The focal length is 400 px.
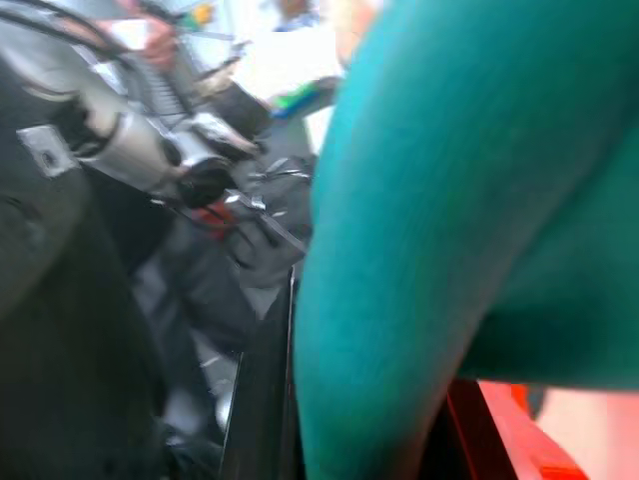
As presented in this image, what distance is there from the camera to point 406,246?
0.049m

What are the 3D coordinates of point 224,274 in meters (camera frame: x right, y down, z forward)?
(-0.200, 0.077, 0.874)

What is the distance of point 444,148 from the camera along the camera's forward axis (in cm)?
4.7

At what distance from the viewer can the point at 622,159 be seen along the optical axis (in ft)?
0.162

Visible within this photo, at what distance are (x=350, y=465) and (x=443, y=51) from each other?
0.188ft

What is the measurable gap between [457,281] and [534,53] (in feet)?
0.091

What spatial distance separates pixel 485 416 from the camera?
0.063 meters

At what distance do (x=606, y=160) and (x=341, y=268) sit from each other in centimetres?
3.6

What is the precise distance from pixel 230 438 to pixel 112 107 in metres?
0.316

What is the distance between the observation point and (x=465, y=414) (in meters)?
0.062

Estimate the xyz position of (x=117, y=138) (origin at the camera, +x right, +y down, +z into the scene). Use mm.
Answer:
(-160, -82, 318)

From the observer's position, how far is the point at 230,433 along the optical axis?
61 millimetres

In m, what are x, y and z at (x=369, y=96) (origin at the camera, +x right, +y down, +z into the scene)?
(0.007, -0.018, 0.050)

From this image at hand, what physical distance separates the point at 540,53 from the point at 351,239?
0.030 meters

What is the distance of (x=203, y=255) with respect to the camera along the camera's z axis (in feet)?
2.767

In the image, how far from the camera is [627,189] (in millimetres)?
51

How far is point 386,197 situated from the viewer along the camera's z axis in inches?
1.92
